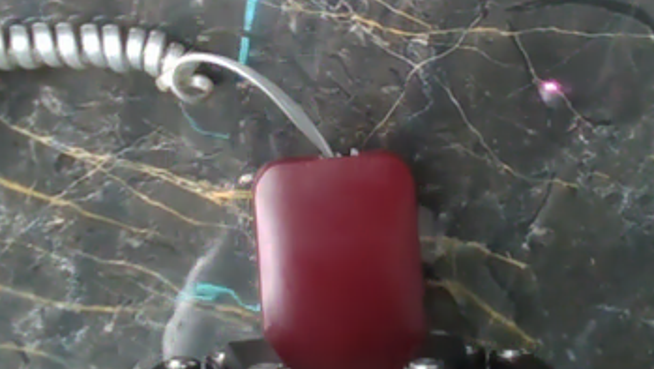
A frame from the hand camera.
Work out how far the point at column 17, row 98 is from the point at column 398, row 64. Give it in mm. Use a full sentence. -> The distance separating the point at column 17, row 98 and the point at column 398, row 64 is roughly 115 millimeters.
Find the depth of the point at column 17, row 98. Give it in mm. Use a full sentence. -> The scene depth at the point at column 17, row 98 is 259 millimeters.
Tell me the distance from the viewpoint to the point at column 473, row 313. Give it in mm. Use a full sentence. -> The distance from the camera to the point at column 473, row 313 is 278 millimeters.
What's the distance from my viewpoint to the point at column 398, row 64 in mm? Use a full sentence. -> Relative to the camera, the point at column 398, row 64 sits at a depth of 248 millimeters.
